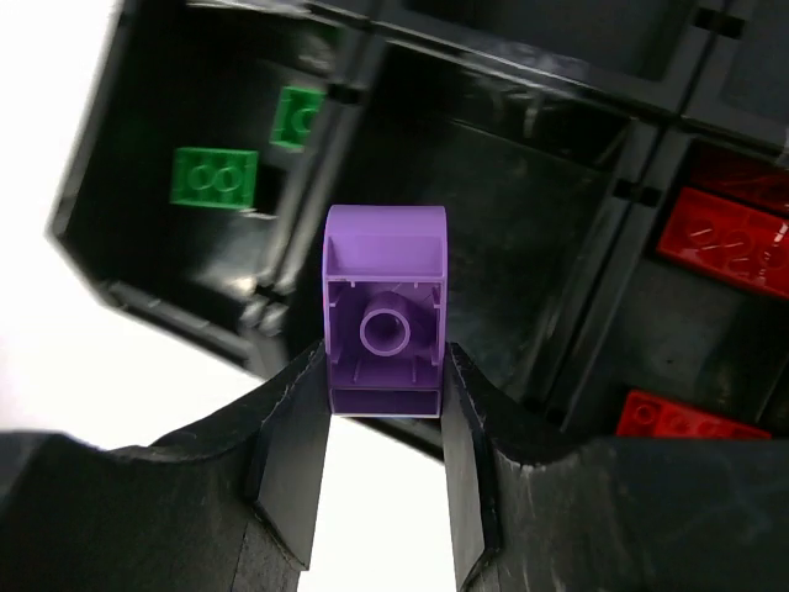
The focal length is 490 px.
width of the green lego at (212, 178) ... 3 centimeters
measured distance the purple lego at (385, 252) to the red lego at (735, 243) ... 18 centimeters
the green lego at (212, 178) distance from lens ... 27 centimeters
